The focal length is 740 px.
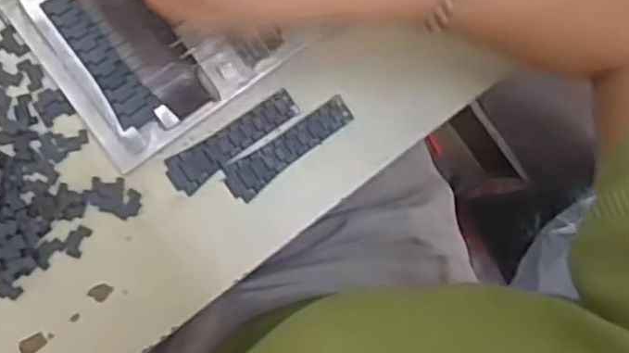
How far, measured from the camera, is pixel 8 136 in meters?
0.409

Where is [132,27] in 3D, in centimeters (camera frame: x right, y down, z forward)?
(-10.2, -8.3, 40.5)

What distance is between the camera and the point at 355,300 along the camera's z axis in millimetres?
394

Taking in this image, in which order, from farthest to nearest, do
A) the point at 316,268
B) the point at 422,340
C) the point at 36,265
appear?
the point at 316,268 → the point at 36,265 → the point at 422,340

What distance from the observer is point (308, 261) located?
0.583m

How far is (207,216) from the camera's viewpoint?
431 millimetres

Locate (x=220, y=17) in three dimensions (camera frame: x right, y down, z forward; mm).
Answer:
(-42, -71, 324)

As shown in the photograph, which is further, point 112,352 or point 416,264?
point 416,264

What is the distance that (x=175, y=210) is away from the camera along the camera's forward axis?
1.404 ft

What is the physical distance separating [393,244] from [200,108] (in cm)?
24.5

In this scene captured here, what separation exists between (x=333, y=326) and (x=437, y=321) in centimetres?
5.7

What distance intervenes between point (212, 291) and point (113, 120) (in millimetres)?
114

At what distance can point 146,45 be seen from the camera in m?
0.406

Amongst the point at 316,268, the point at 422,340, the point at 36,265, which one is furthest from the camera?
the point at 316,268

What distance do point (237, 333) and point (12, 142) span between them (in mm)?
211

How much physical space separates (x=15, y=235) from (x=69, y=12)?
0.414 ft

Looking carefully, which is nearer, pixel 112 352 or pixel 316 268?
pixel 112 352

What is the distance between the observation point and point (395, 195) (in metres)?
0.622

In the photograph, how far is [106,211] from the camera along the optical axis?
16.47 inches

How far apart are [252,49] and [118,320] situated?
172mm

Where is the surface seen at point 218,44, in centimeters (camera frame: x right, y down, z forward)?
(-5.6, -7.6, 42.2)

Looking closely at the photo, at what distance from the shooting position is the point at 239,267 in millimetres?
433

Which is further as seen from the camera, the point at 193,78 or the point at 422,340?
the point at 193,78
